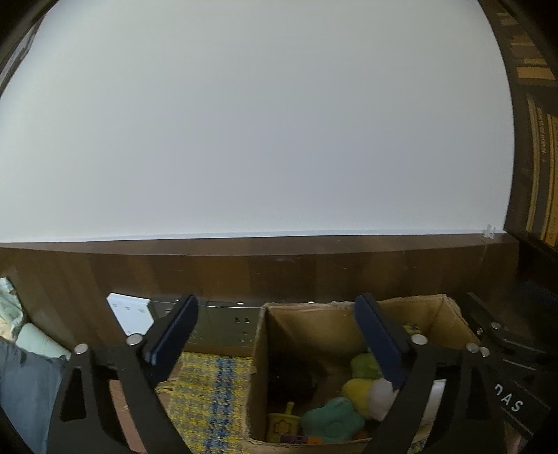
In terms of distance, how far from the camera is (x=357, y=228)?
251mm

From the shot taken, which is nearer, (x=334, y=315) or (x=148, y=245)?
(x=334, y=315)

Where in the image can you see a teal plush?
(331,419)

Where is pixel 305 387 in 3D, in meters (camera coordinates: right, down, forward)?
(0.036, 0.186, 0.217)

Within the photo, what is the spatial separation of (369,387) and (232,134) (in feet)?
1.03

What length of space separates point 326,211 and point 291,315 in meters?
0.12

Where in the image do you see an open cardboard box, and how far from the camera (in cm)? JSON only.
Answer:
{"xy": [260, 334], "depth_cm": 18.2}

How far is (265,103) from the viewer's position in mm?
199

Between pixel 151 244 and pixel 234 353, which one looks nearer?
pixel 151 244

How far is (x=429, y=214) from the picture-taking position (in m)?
0.24

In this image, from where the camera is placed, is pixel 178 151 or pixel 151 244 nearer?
pixel 178 151

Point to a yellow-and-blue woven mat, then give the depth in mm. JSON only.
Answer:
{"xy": [209, 391], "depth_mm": 243}

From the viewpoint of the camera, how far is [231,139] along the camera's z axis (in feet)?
0.70

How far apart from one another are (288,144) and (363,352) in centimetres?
27.0

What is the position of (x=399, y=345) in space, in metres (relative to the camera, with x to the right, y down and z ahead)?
(0.050, 0.044, 0.069)

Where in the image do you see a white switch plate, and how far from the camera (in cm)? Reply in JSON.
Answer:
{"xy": [131, 315], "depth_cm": 25.2}

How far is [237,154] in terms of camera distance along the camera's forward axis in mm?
221

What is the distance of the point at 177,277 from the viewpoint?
234 mm

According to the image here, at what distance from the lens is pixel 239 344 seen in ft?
0.89

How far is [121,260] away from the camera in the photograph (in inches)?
9.01

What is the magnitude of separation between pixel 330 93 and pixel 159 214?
25.2cm
